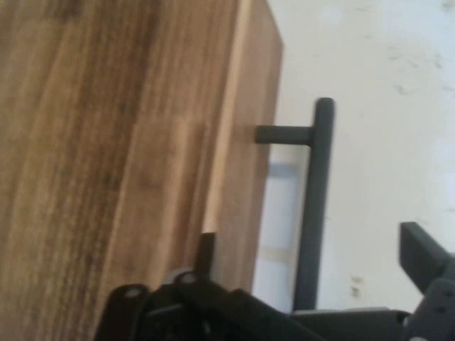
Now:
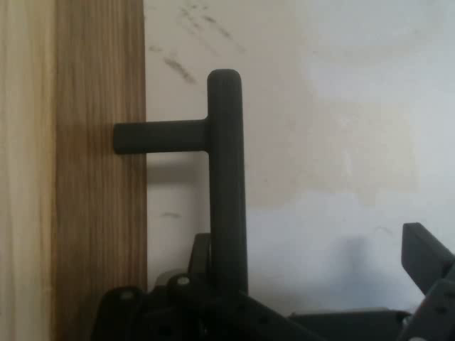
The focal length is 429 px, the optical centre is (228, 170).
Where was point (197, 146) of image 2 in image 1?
moved
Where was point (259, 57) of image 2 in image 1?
out of view
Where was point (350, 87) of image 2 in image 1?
out of view
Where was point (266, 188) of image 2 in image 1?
out of view
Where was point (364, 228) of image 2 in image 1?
out of view
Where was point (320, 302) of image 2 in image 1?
out of view
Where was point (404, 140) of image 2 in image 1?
out of view
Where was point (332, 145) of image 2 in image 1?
out of view
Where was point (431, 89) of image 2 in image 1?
out of view
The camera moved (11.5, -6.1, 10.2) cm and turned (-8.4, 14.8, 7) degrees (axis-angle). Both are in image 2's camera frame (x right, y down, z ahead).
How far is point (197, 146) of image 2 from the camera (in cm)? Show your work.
Match in image 1: it moved, so can't triangulate
Estimated depth ≈ 16.0 cm
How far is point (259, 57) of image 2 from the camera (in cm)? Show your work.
Match in image 1: out of view, so can't triangulate
Estimated depth ≈ 25.1 cm
